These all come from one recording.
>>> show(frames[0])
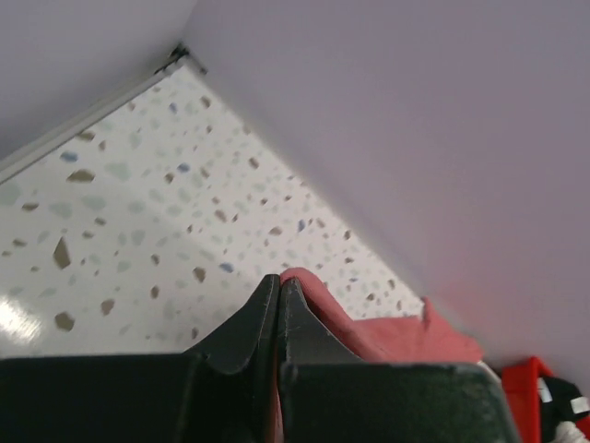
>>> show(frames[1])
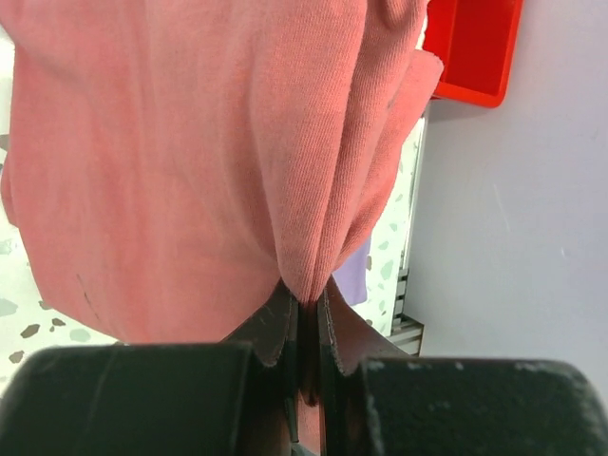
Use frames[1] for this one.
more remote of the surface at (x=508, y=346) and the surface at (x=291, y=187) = The surface at (x=508, y=346)
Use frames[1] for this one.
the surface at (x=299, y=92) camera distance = 10.3cm
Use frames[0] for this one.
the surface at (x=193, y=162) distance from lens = 49.2cm
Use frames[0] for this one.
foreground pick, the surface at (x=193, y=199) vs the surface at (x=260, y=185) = The surface at (x=193, y=199)
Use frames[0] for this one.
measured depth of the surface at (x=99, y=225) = 38.9cm
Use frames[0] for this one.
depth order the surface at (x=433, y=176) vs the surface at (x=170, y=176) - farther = The surface at (x=433, y=176)
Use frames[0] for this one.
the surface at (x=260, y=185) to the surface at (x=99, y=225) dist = 23.5cm
